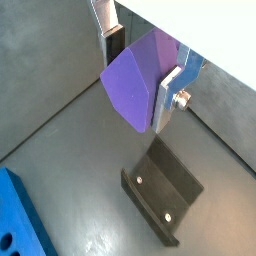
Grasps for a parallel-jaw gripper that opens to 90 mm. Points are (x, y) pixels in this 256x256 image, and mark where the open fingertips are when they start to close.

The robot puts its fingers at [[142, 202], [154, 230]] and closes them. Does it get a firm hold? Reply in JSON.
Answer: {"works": false, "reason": "too_narrow"}

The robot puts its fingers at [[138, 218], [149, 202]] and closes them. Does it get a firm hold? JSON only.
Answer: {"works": true}

